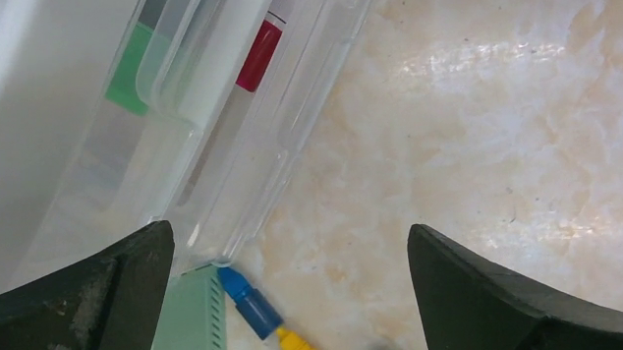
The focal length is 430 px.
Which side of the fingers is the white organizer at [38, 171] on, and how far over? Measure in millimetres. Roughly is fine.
Roughly 67 millimetres left for the white organizer at [38, 171].

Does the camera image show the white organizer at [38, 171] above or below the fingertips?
The white organizer at [38, 171] appears above the fingertips in the camera image.

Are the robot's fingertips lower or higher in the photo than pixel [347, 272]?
In the photo, the robot's fingertips appear higher than pixel [347, 272].

